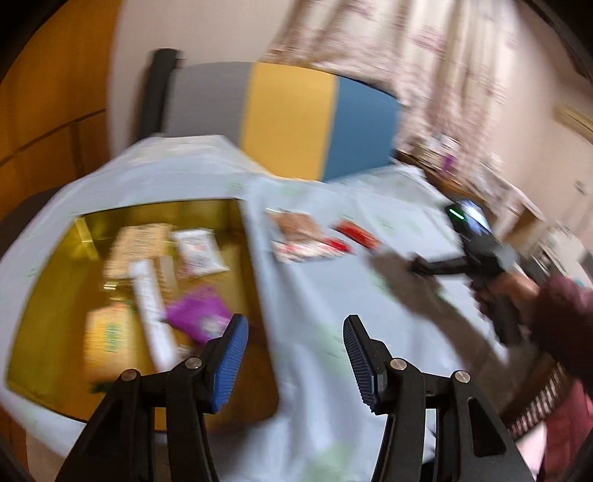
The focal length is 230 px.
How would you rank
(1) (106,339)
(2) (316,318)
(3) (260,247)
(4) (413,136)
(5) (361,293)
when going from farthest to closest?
1. (4) (413,136)
2. (3) (260,247)
3. (5) (361,293)
4. (2) (316,318)
5. (1) (106,339)

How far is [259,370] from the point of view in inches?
7.39

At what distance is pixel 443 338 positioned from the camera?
9.70 inches

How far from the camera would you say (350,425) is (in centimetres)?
15.7

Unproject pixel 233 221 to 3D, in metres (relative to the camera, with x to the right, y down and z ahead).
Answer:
(-0.088, -0.054, 0.322)

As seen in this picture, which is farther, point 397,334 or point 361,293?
point 361,293

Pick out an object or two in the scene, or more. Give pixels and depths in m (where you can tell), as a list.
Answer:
- gold box (55, 296)
- purple pouch (198, 313): 0.174 m

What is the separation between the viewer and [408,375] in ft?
0.217

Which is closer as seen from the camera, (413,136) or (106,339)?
(106,339)

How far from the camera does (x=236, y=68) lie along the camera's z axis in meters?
0.719

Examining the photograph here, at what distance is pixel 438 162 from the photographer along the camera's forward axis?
1064mm

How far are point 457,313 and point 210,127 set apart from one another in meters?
1.055

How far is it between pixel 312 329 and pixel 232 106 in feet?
3.172

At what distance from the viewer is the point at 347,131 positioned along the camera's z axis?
92.1 cm

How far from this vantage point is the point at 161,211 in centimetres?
27.9

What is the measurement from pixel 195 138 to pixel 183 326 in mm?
841

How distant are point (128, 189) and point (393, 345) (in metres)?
0.552

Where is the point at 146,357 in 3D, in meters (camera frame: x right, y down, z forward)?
(-0.129, 0.087, 0.155)
